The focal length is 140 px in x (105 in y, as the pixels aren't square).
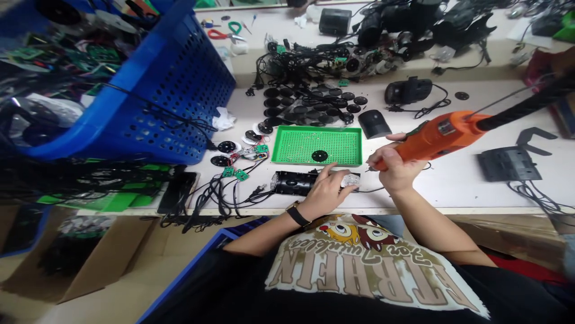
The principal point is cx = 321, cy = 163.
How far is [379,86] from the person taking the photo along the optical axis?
0.503 meters

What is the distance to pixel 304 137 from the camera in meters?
0.440

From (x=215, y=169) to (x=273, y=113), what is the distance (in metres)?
0.291

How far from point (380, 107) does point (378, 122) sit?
0.107 metres

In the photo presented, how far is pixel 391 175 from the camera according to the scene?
0.209m

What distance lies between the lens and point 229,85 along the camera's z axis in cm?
48.9

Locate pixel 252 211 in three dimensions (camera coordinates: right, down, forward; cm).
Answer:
(-18.0, 16.7, 37.9)

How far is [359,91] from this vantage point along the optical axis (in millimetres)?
503

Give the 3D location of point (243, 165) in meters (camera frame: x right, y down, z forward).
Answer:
(-0.230, 0.006, 0.431)

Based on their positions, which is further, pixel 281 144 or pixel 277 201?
pixel 281 144

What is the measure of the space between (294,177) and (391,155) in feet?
0.893

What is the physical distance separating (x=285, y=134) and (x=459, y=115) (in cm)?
39.8

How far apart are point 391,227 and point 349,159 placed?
1.013 ft

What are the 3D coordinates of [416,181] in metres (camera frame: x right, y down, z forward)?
(0.267, 0.067, 0.404)

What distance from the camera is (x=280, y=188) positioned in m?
0.372

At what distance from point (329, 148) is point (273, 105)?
0.282 meters

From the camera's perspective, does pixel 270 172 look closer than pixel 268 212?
No

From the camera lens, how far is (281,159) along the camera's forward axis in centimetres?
42.0

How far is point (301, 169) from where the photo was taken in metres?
0.404

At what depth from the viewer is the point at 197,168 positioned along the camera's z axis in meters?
0.429
